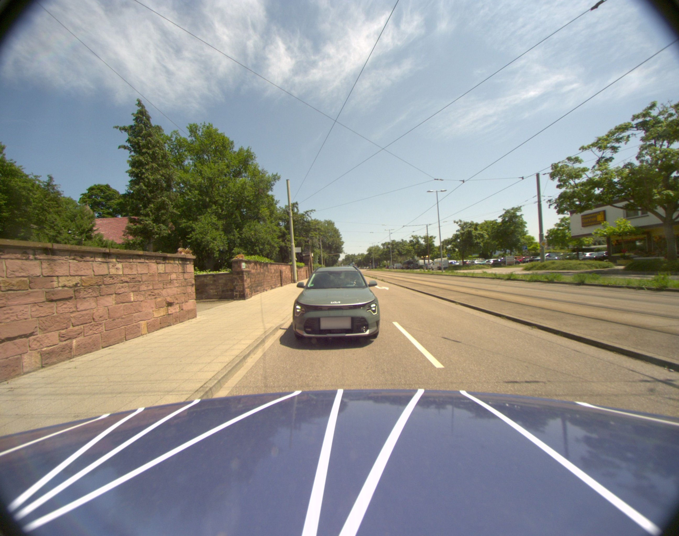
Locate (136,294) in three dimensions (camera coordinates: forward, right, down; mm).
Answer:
(5431, -4656, 541)

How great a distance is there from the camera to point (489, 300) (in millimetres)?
9556

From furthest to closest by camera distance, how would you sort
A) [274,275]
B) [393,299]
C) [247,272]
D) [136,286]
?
[274,275] > [247,272] > [393,299] > [136,286]

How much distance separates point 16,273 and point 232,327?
405 centimetres

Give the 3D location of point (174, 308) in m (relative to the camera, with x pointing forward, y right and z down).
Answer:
(6.61, -4.61, 1.06)

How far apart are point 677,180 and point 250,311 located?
92.7 feet

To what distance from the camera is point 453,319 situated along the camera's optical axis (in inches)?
291

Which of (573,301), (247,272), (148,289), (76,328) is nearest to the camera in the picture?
(76,328)

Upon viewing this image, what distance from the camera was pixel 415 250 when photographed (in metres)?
63.4

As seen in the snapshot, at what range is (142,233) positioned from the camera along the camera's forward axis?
13282mm

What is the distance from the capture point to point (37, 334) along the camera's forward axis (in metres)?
3.64

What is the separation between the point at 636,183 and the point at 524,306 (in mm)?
17988

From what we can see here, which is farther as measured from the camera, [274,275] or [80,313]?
[274,275]

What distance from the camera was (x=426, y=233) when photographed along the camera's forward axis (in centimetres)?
6398

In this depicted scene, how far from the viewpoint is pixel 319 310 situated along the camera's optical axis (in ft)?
14.6

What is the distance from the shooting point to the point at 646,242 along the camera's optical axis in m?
23.8

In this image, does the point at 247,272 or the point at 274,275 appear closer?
the point at 247,272

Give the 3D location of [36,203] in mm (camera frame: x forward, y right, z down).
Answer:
(24926, -31825, -7013)

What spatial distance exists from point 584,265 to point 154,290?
30623mm

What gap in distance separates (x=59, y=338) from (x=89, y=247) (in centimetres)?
2083

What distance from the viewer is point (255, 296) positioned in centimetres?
1377

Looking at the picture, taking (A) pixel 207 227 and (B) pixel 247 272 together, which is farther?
(A) pixel 207 227

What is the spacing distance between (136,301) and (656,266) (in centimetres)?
2786
